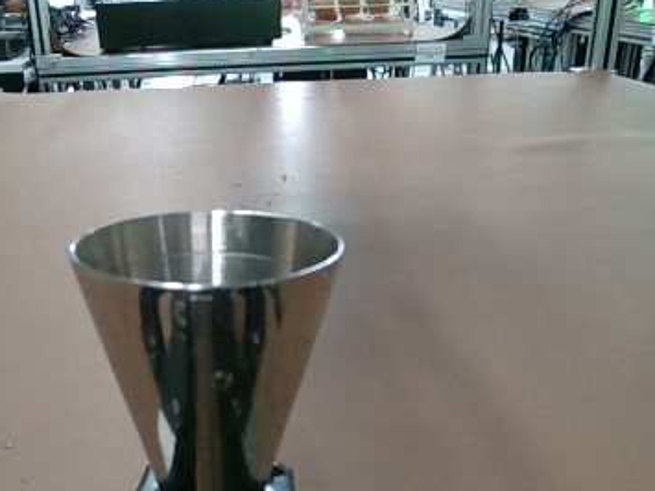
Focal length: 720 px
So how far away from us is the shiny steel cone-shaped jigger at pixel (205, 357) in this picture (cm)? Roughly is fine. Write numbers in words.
ten centimetres
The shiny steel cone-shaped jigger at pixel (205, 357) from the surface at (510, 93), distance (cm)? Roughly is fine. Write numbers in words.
one hundred fifteen centimetres
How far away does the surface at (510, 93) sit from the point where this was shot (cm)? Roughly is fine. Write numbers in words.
one hundred seventeen centimetres
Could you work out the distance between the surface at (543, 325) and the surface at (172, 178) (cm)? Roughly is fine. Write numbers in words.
forty-three centimetres
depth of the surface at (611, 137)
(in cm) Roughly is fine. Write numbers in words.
eighty-eight centimetres
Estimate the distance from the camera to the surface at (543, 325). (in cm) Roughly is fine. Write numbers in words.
forty-four centimetres
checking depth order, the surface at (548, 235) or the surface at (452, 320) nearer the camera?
the surface at (452, 320)
